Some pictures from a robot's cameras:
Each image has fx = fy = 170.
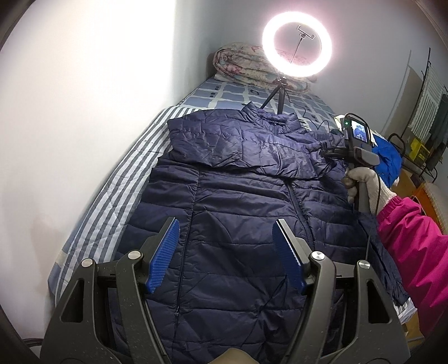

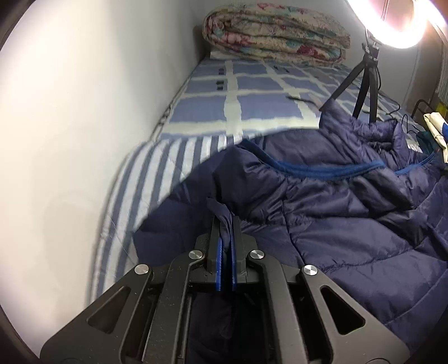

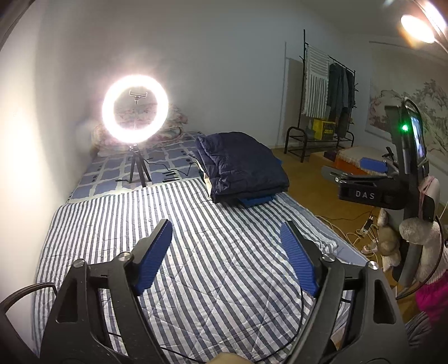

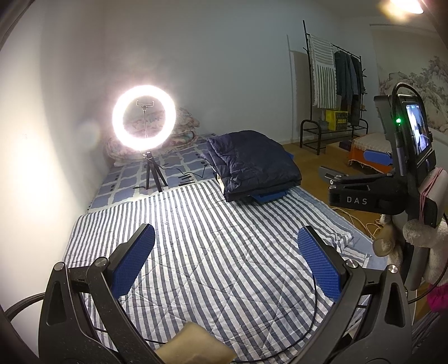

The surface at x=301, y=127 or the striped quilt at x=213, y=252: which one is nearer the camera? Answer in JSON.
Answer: {"estimate": "striped quilt at x=213, y=252"}
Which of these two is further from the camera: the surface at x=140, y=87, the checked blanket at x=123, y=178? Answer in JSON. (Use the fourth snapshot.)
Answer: {"estimate": "checked blanket at x=123, y=178"}
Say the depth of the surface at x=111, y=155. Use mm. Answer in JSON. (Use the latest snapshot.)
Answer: {"estimate_mm": 1059}
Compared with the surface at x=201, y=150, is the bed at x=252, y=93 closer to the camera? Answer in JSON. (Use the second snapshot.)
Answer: {"estimate": false}
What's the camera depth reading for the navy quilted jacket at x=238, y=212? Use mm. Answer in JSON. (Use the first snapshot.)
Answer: {"estimate_mm": 300}
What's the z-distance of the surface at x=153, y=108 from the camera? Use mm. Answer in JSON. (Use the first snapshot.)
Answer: {"estimate_mm": 518}
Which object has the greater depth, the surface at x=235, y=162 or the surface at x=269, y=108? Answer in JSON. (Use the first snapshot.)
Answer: {"estimate": "surface at x=269, y=108"}
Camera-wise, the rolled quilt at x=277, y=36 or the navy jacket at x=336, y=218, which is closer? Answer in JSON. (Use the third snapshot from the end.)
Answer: {"estimate": "navy jacket"}
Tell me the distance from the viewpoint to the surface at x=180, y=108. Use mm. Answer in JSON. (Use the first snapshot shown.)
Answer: {"estimate_mm": 595}
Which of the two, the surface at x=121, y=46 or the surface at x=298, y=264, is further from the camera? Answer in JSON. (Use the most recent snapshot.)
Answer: {"estimate": "surface at x=121, y=46"}
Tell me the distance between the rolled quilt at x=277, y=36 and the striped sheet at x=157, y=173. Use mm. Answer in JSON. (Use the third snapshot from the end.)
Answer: {"estimate_mm": 782}
